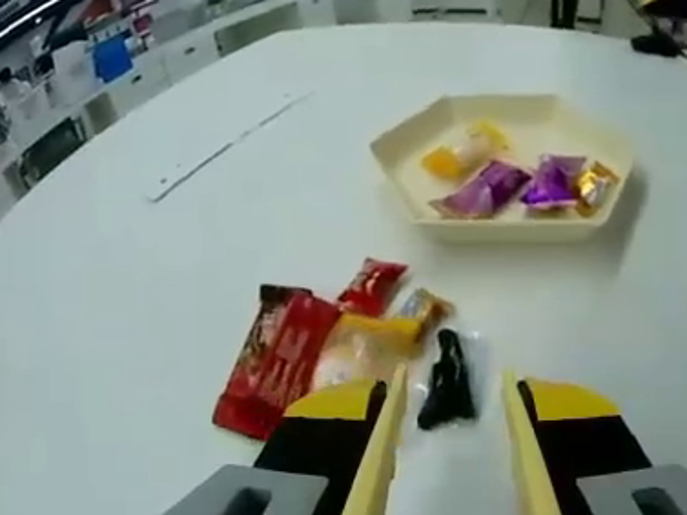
**At what distance from the camera does pixel (x=232, y=412) appear? Roughly is fine. Answer in a sentence.**
The depth of pixel (x=232, y=412) is 187 millimeters.

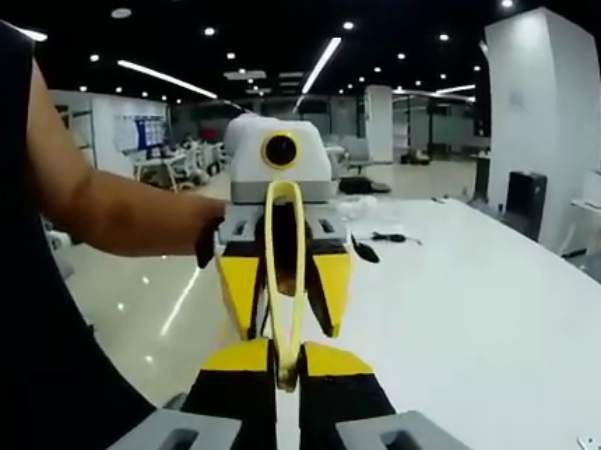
**At what distance from the camera does pixel (x=524, y=125) appear? Roughly is fine. Answer in a sentence.**
The depth of pixel (x=524, y=125) is 2159 millimeters.

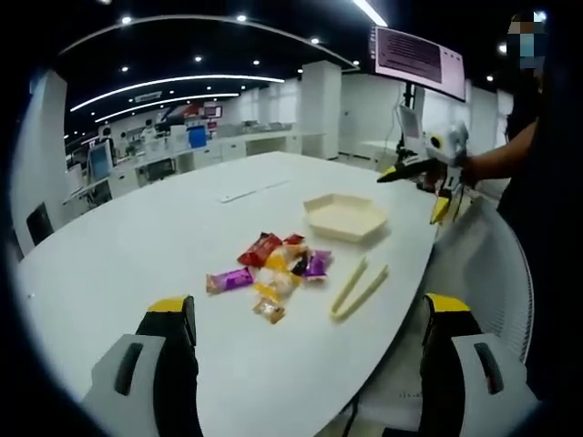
**At what distance from the camera does pixel (x=438, y=218) appear? Roughly is fine. Answer in a sentence.**
The depth of pixel (x=438, y=218) is 249 millimeters.

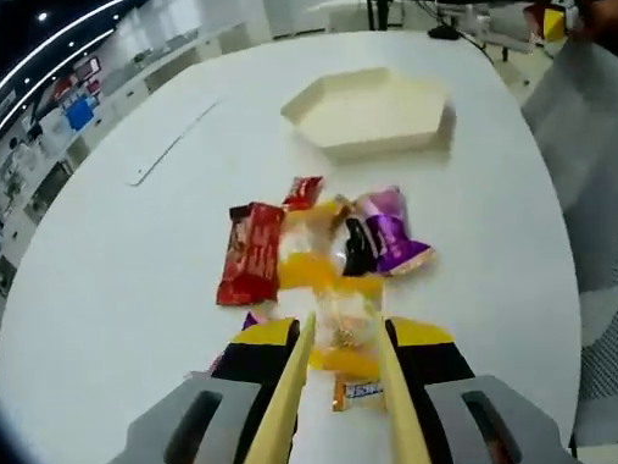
**At what distance from the camera does pixel (x=254, y=64) appear? Roughly is fine. Answer in a sentence.**
The depth of pixel (x=254, y=64) is 615 millimeters.

